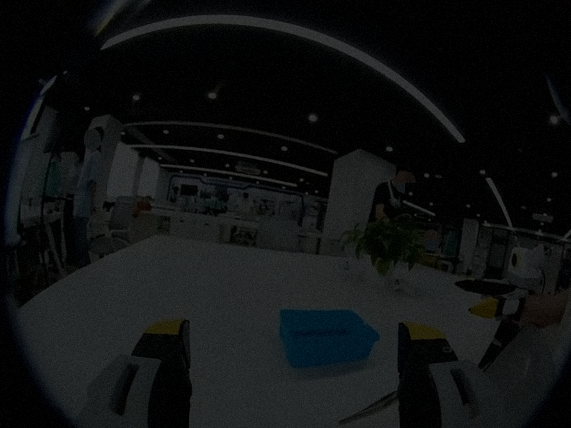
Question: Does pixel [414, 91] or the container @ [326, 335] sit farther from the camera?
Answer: Pixel [414, 91].

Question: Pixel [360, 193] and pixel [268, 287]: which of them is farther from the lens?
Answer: Pixel [360, 193].

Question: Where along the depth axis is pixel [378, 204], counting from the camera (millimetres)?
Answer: Approximately 1644 millimetres.

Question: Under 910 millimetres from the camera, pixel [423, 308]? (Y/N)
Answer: Y.

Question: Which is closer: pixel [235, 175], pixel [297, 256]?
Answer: Pixel [297, 256].

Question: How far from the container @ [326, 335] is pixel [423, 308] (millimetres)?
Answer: Approximately 432 millimetres.

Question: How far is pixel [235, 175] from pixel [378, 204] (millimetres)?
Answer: Approximately 4458 millimetres.

